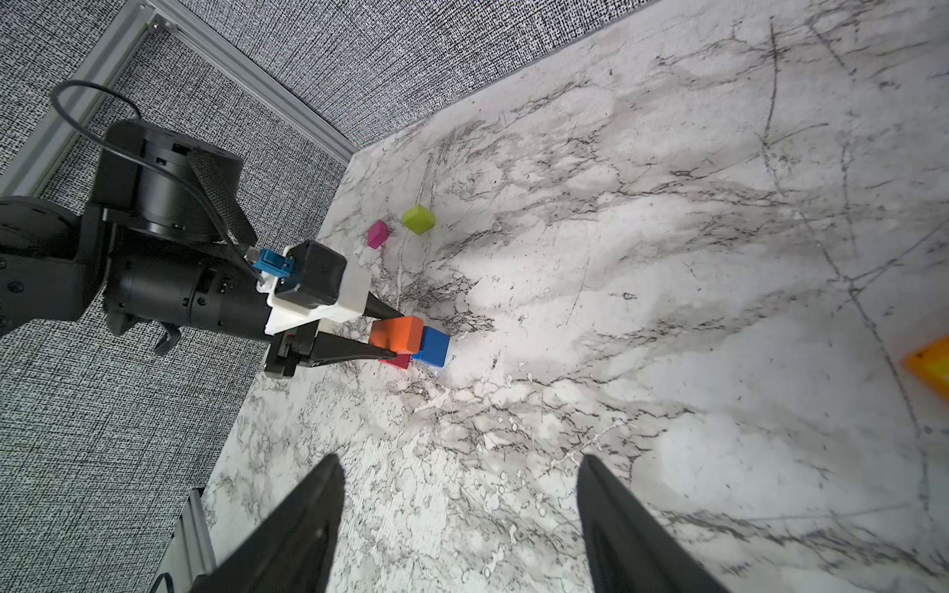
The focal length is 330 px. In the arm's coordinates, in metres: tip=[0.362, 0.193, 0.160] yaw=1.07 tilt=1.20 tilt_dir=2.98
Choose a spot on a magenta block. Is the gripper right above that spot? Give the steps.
Magenta block: at (376, 235)
Where the gripper would land: (624, 499)
Gap right in the picture ≈ -0.259 m
Gap up in the picture ≈ 0.322 m
Picture right, in the arm's axes = (cos(yaw), sin(yaw)) = (cos(1.07), sin(1.07)) = (0.480, 0.877)
Picture up, in the arm's axes = (-sin(yaw), cos(yaw)) = (-0.877, 0.480)
Move = gap right × picture right + gap up × picture up = -0.259 × (0.480, 0.877) + 0.322 × (-0.877, 0.480) = (-0.407, -0.073) m
Goal = tip + move = (0.362, 0.193) + (-0.407, -0.073) = (-0.045, 0.120) m
Distance to move = √((-0.407)² + (-0.073)²) = 0.413 m
Lined up (within 0.02 m)? 0.413 ≥ 0.02, so no
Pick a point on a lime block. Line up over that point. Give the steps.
Lime block: at (418, 218)
Where the gripper would land: (624, 499)
Gap right in the picture ≈ -0.159 m
Gap up in the picture ≈ 0.287 m
Picture right, in the arm's axes = (cos(yaw), sin(yaw)) = (cos(1.07), sin(1.07)) = (0.480, 0.877)
Picture up, in the arm's axes = (-sin(yaw), cos(yaw)) = (-0.877, 0.480)
Move = gap right × picture right + gap up × picture up = -0.159 × (0.480, 0.877) + 0.287 × (-0.877, 0.480) = (-0.328, -0.002) m
Goal = tip + move = (0.362, 0.193) + (-0.328, -0.002) = (0.034, 0.191) m
Distance to move = √((-0.328)² + (-0.002)²) = 0.328 m
Lined up to begin with (within 0.02 m)? 0.328 ≥ 0.02, so no
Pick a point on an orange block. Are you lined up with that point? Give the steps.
Orange block: at (396, 332)
Where the gripper would land: (624, 499)
Gap right in the picture ≈ -0.149 m
Gap up in the picture ≈ 0.126 m
Picture right, in the arm's axes = (cos(yaw), sin(yaw)) = (cos(1.07), sin(1.07)) = (0.480, 0.877)
Picture up, in the arm's axes = (-sin(yaw), cos(yaw)) = (-0.877, 0.480)
Move = gap right × picture right + gap up × picture up = -0.149 × (0.480, 0.877) + 0.126 × (-0.877, 0.480) = (-0.182, -0.070) m
Goal = tip + move = (0.362, 0.193) + (-0.182, -0.070) = (0.180, 0.123) m
Distance to move = √((-0.182)² + (-0.070)²) = 0.195 m
Lined up (within 0.02 m)? 0.195 ≥ 0.02, so no
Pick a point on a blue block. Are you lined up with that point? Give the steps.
Blue block: at (431, 347)
Where the gripper would land: (624, 499)
Gap right in the picture ≈ -0.135 m
Gap up in the picture ≈ 0.119 m
Picture right, in the arm's axes = (cos(yaw), sin(yaw)) = (cos(1.07), sin(1.07)) = (0.480, 0.877)
Picture up, in the arm's axes = (-sin(yaw), cos(yaw)) = (-0.877, 0.480)
Move = gap right × picture right + gap up × picture up = -0.135 × (0.480, 0.877) + 0.119 × (-0.877, 0.480) = (-0.169, -0.061) m
Goal = tip + move = (0.362, 0.193) + (-0.169, -0.061) = (0.193, 0.132) m
Distance to move = √((-0.169)² + (-0.061)²) = 0.180 m
Lined up (within 0.02 m)? 0.180 ≥ 0.02, so no
